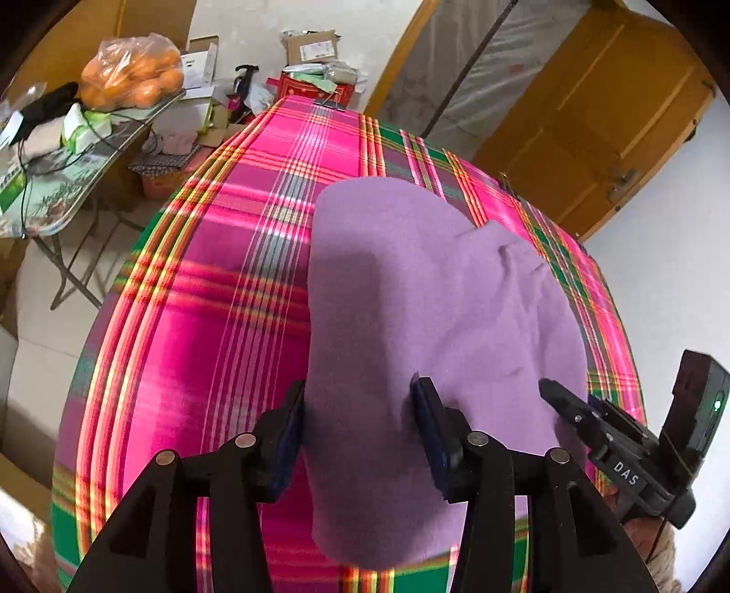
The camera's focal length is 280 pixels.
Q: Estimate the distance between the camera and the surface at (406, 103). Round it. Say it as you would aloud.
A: One hundred twenty-seven centimetres.
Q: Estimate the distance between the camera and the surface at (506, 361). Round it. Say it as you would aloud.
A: Fifteen centimetres.
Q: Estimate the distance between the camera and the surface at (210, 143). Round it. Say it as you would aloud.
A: Eighty-seven centimetres.
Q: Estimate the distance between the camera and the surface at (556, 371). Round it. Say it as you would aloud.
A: Seventeen centimetres.
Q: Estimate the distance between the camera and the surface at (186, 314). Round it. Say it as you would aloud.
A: Thirteen centimetres.
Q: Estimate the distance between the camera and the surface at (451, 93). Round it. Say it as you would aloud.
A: One hundred twenty centimetres.
